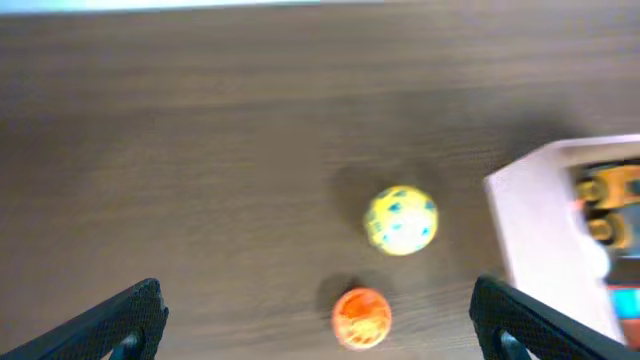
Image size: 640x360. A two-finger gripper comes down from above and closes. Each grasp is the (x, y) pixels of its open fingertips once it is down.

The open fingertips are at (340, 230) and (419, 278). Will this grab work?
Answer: No

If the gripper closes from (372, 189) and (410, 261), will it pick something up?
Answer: Yes

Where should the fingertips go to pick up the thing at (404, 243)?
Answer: [[373, 185], [422, 259]]

